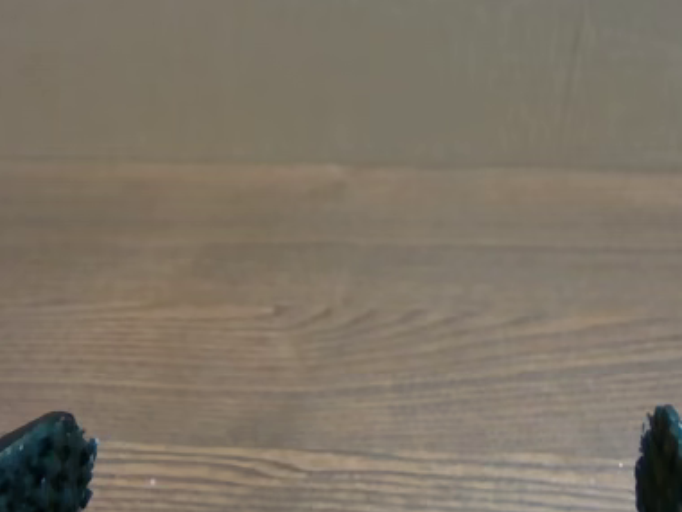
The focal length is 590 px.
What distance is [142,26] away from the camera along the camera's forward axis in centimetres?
58.1

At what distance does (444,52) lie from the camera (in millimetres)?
561

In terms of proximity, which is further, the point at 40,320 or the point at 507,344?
the point at 40,320

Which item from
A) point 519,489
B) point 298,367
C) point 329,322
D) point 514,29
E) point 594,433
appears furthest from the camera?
point 514,29

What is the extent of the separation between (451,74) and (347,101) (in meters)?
0.11

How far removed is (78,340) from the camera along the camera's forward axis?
0.39 m

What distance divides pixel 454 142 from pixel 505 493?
1.322ft

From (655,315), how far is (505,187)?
8.45 inches

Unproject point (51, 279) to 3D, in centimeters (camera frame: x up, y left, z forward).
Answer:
(-1.7, 22.1, 45.7)

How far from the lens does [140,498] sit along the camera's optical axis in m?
0.29

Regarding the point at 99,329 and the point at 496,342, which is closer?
the point at 496,342

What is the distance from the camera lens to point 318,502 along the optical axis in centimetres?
27.9

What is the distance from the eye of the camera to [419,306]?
0.41 metres

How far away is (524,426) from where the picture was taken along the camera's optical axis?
312 mm

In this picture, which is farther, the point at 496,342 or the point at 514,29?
the point at 514,29

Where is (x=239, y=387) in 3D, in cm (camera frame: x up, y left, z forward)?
(-7.6, 5.9, 34.7)

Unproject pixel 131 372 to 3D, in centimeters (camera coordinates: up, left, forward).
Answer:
(-7.1, 12.6, 36.3)

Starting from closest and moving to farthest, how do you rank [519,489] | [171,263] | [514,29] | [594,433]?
1. [519,489]
2. [594,433]
3. [171,263]
4. [514,29]

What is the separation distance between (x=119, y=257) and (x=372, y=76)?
0.29 meters

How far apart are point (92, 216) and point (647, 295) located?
0.47 m

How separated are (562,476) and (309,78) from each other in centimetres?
44.2

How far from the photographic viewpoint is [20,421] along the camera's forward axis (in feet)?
1.09

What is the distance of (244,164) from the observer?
0.63m
